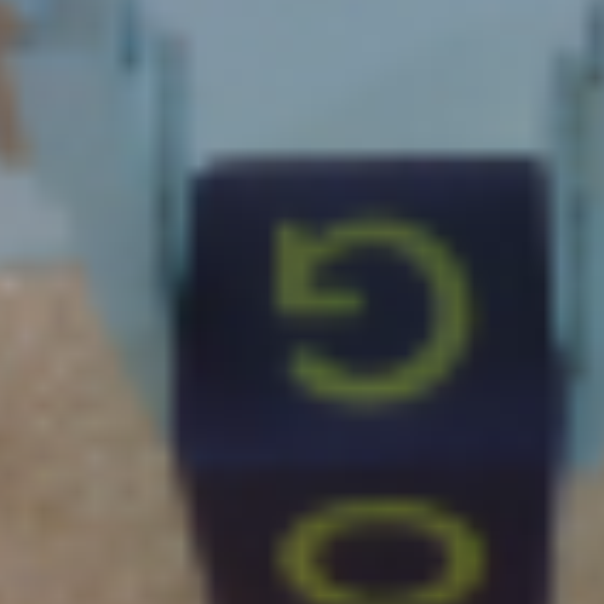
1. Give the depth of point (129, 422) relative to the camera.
38.2cm
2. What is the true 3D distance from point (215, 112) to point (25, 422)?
8.1cm
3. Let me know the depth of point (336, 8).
38.9cm
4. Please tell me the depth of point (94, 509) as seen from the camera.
36.6cm
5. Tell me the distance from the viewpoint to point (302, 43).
39.4cm
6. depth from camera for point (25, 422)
38.1cm
